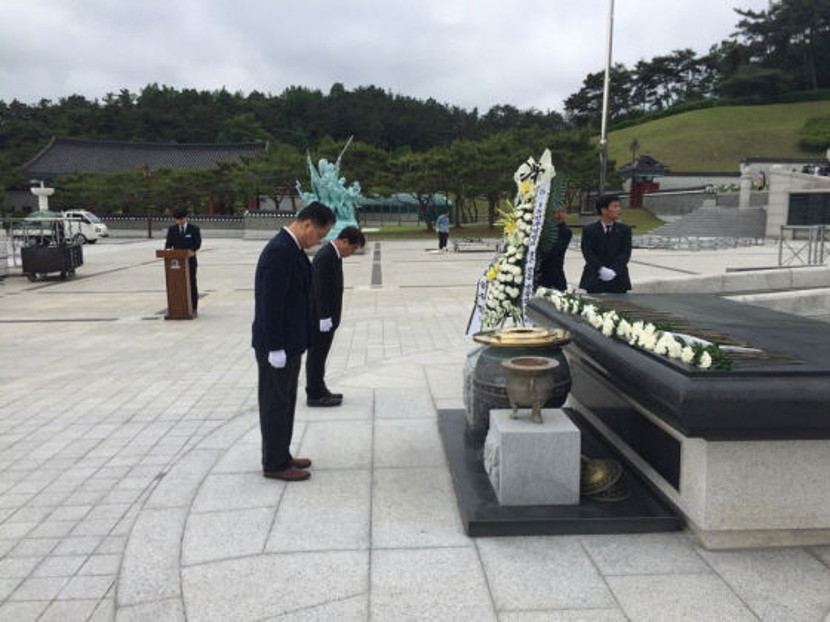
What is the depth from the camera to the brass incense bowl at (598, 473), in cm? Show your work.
Edge pixels: (580, 473), (621, 473)
True size across the view ≈ 23.0 cm
Size in the image = 621 - 580 = 41 px
Focal length ≈ 660 px
Depth = focal length * true size / size in the image = 660 * 23.0 / 41 = 370.2 cm
